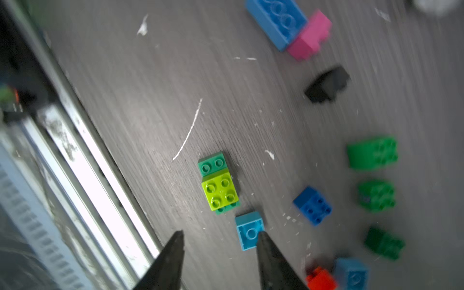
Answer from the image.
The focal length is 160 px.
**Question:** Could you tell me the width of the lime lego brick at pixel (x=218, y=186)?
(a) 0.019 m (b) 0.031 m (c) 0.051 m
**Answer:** (b) 0.031 m

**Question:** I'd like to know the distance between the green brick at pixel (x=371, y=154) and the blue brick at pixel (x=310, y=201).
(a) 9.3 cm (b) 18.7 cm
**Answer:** (a) 9.3 cm

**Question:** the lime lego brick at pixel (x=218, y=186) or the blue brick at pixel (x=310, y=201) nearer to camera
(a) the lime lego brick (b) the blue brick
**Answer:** (a) the lime lego brick

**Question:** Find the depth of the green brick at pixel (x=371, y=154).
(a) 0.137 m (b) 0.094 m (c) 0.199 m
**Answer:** (c) 0.199 m

